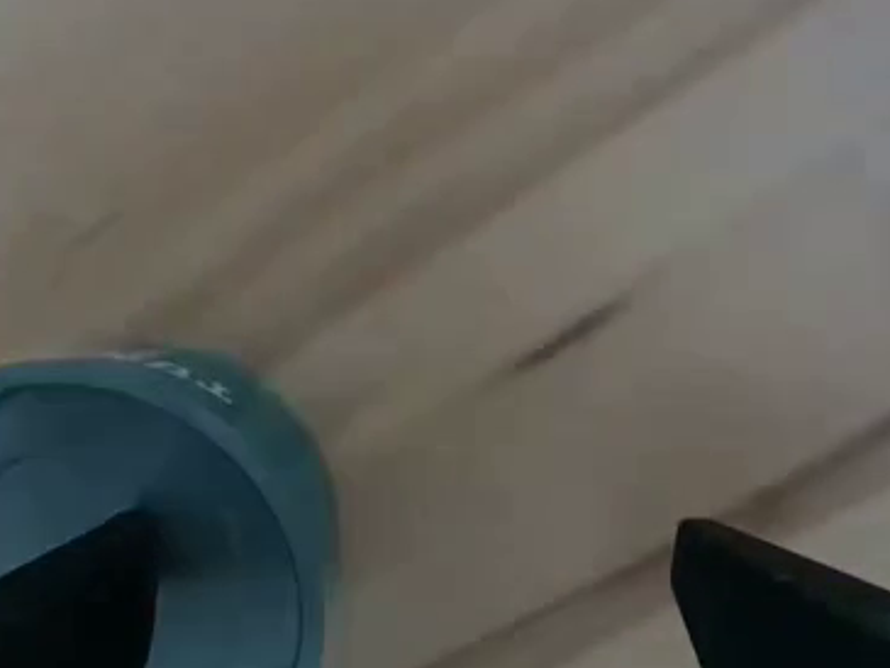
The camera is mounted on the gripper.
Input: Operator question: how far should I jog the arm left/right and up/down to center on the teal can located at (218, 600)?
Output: Left by 1.2 inches, then down by 0.2 inches
